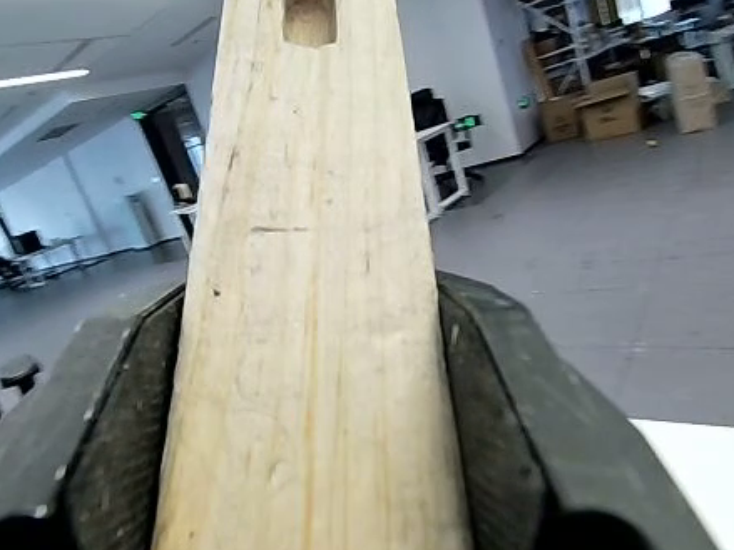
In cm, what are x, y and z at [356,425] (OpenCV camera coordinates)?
(-0.2, 2.1, 7.2)

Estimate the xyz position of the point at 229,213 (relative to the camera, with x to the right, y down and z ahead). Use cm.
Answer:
(-2.4, -1.1, 8.5)

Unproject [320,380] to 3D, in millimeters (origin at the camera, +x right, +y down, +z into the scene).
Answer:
(-7, 15, 75)

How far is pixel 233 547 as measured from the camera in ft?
0.224

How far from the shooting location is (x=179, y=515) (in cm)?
6.7

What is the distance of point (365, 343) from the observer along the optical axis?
7.8 centimetres

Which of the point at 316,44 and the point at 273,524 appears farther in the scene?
the point at 316,44

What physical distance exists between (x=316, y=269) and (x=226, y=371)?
0.85 inches

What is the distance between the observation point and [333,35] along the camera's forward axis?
0.100m

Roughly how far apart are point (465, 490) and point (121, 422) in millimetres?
46

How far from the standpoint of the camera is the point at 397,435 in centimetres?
7.1

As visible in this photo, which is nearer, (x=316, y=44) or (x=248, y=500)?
(x=248, y=500)

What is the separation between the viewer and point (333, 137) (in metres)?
0.091

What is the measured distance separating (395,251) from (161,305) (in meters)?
0.039

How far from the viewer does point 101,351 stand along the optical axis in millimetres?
64

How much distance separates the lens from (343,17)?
98 millimetres

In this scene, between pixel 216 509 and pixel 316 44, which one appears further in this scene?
pixel 316 44

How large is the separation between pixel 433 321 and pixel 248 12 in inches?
2.74

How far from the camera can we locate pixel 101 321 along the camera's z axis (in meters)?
0.072

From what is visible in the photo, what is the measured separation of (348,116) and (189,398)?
0.056m
